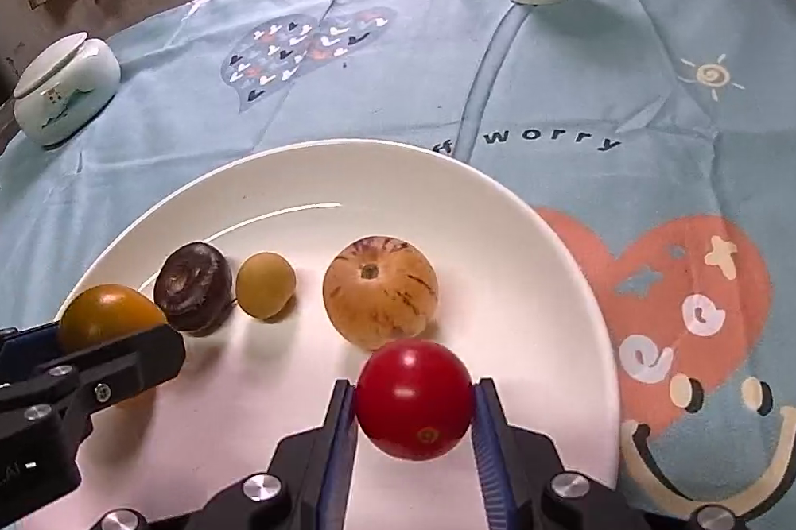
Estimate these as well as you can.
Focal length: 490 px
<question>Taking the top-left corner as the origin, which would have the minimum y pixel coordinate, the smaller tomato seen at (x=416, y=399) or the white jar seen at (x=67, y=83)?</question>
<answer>the white jar</answer>
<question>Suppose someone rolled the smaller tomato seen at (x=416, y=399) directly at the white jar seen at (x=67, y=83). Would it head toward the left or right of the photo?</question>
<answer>left</answer>
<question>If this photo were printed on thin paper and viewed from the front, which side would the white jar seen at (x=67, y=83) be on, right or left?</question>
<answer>left</answer>
